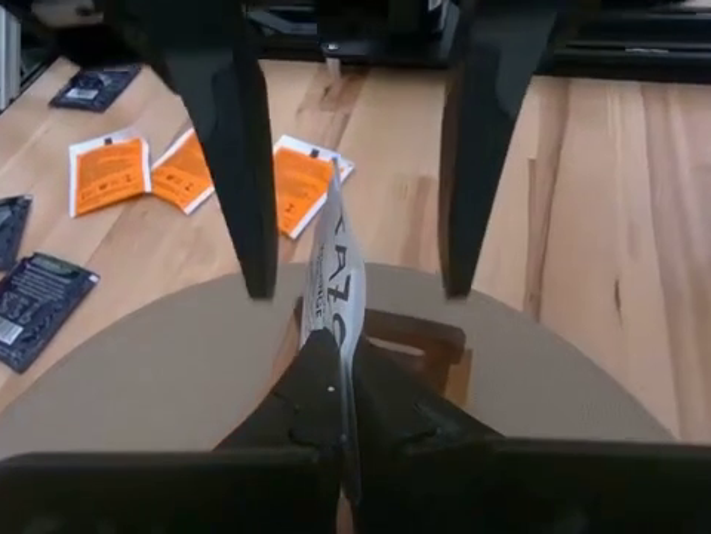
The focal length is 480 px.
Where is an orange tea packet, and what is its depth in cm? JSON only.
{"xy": [110, 178], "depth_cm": 37.2}
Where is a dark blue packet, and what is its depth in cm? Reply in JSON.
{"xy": [8, 328], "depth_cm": 29.8}
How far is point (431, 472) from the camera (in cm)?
5.2
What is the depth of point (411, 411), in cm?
6.8
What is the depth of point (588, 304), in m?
0.260
